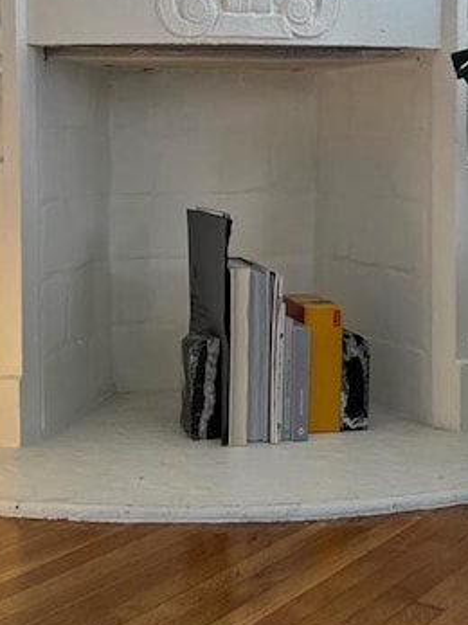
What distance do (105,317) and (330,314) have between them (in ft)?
1.92

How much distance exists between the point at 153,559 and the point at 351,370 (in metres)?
0.78

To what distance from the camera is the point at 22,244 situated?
2287 mm

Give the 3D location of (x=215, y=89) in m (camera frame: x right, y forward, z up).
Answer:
(-0.05, 2.77, 0.53)

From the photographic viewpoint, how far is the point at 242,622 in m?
1.63

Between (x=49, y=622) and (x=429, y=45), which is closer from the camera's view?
(x=49, y=622)

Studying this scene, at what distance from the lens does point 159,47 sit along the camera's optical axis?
2.31 metres

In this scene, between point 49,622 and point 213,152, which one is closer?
point 49,622

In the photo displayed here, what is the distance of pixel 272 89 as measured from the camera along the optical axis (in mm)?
2819

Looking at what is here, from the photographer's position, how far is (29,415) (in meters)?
2.38

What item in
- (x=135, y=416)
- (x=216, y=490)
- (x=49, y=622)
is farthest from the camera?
(x=135, y=416)

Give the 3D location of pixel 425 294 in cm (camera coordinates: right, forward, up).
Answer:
(41, 252, 4)

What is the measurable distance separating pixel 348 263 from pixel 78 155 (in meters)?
0.71

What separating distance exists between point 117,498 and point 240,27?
0.89m

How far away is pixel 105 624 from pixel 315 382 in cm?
98

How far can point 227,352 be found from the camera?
240cm

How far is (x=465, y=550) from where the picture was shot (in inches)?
74.3

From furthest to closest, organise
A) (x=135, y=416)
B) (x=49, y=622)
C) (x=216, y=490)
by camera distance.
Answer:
(x=135, y=416) > (x=216, y=490) > (x=49, y=622)

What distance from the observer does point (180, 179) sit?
109 inches

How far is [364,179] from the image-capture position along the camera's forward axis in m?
2.71

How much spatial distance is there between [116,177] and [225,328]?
57 cm

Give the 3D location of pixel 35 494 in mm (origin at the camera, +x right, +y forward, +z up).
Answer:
(-345, 2087, -311)
